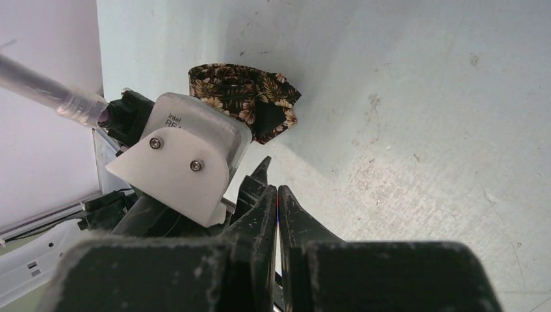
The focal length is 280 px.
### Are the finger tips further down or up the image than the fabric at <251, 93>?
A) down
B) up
A

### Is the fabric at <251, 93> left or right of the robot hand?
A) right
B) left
B

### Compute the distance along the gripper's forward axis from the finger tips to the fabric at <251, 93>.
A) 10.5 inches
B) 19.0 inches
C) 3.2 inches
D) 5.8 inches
D

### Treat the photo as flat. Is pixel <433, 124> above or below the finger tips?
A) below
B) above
B

